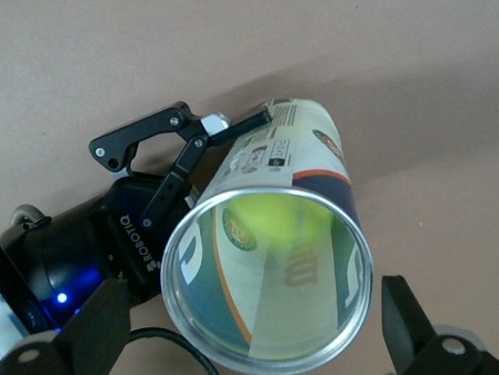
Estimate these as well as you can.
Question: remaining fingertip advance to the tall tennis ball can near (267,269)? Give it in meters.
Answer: 0.056 meters

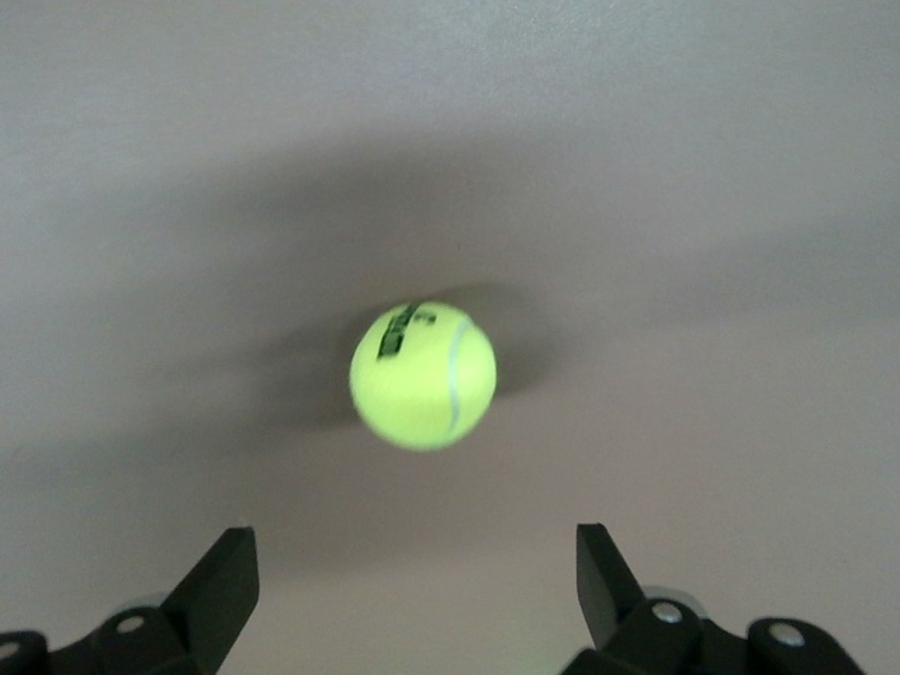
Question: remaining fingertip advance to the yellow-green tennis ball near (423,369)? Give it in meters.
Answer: 0.083 meters

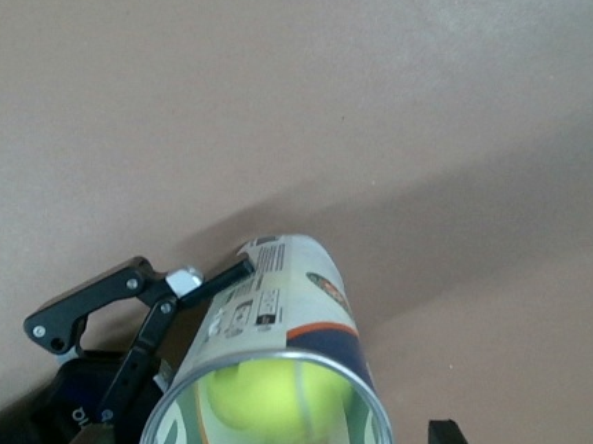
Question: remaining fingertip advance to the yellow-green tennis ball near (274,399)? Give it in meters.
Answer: 0.067 meters

